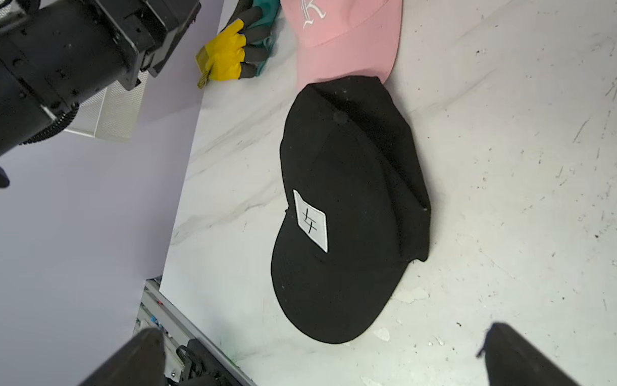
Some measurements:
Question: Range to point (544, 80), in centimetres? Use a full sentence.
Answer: The depth of point (544, 80) is 26.7 cm.

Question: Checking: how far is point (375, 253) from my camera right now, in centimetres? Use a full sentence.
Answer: The estimated depth of point (375, 253) from the camera is 31.0 cm.

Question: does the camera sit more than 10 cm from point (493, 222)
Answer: Yes.

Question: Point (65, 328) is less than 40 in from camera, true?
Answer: Yes.

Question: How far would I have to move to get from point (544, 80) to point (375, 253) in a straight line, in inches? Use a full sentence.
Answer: The actual distance between point (544, 80) and point (375, 253) is close to 7.8 in.

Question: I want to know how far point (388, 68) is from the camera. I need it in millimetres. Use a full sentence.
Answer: The distance from the camera to point (388, 68) is 368 mm.

